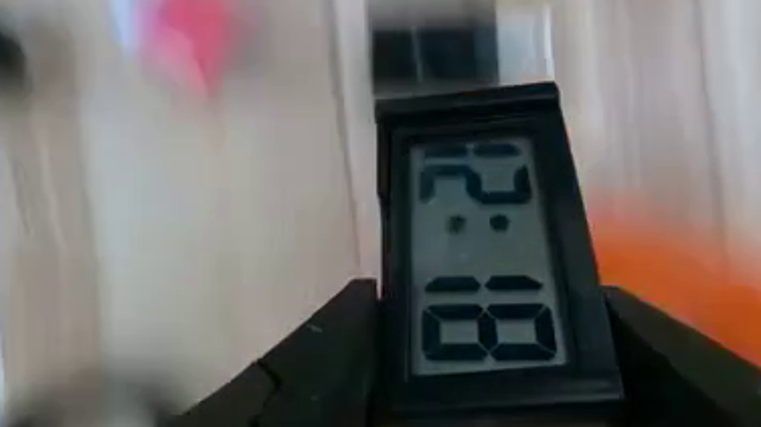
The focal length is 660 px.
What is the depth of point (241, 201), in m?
0.229
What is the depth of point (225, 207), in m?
0.229
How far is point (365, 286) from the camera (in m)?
0.103
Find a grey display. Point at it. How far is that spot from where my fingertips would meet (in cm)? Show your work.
Where the fingertips would meet: at (488, 311), depth ~ 10.9 cm
Grey display: at (484, 288), depth ~ 9.7 cm
Forward = object depth - fingertip depth = 9.7 - 10.9 = -1.2 cm
Right of the fingertips ~ -0.2 cm
Down from the fingertips ~ -0.5 cm
Distance = sqrt(forward**2 + right**2 + down**2) = sqrt((-1.2)**2 + (-0.2)**2 + (-0.5)**2) = 1.3 cm
